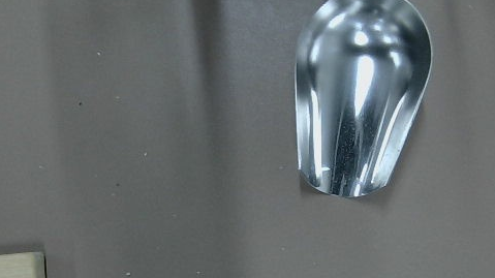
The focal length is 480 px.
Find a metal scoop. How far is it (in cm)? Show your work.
Location: (362, 93)
Endpoints: (295, 81), (428, 81)
Size in pixels = 428 - 295 = 133 px
Real size ~ 9.6 cm
Distance from the camera = focal length * real size / size in pixels = 480 * 9.6 / 133 = 34.6 cm
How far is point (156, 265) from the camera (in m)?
0.38
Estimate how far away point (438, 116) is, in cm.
37.8
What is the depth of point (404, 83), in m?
0.35
